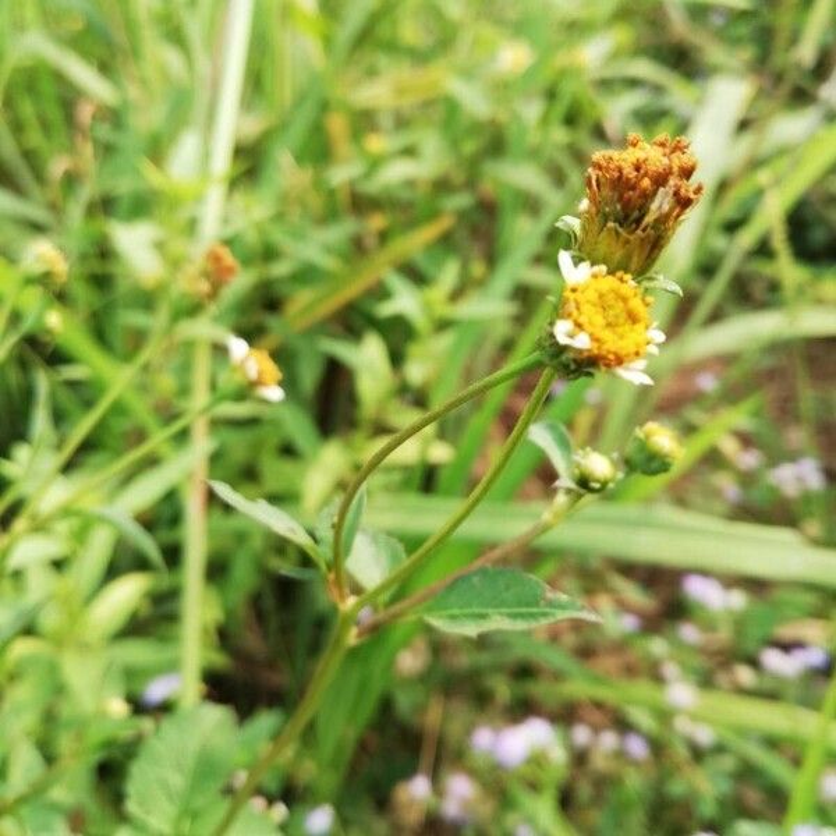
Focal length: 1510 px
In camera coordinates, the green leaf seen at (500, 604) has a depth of 14.5 cm.
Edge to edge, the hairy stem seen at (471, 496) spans 0.1 cm.
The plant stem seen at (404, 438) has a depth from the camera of 13.2 cm.
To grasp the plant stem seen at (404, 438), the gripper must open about 0.1 cm.
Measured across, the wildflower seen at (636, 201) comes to 1.3 cm.
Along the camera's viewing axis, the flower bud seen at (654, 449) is 15.7 cm out.
